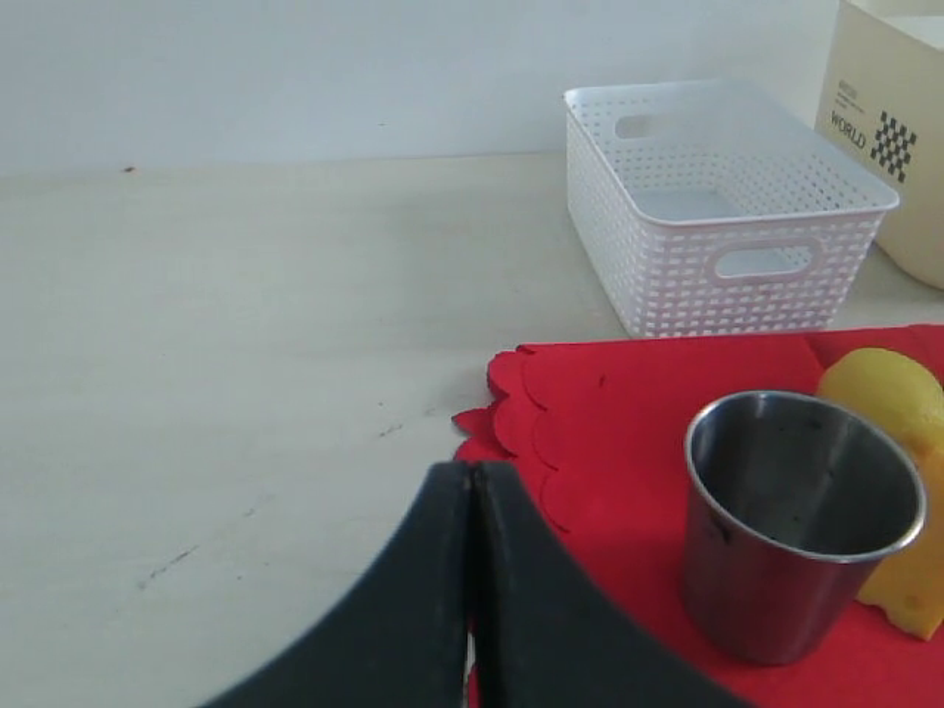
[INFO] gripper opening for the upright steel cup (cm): 9.8
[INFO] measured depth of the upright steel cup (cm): 29.7
